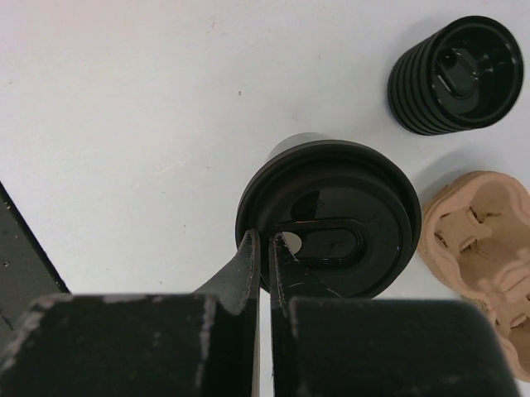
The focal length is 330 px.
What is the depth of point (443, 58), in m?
0.27
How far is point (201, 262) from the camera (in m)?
0.34
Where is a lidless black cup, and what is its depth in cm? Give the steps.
Location: (457, 82)
Edges: (429, 37), (484, 126)
Size in the image = sqrt((484 - 429)^2 + (126 - 37)^2) = 105 px
Actual size ≈ 8.7 cm
Distance from the camera = focal length * actual size / size in the image = 330 * 8.7 / 105 = 27.3 cm
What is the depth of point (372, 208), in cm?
14.7
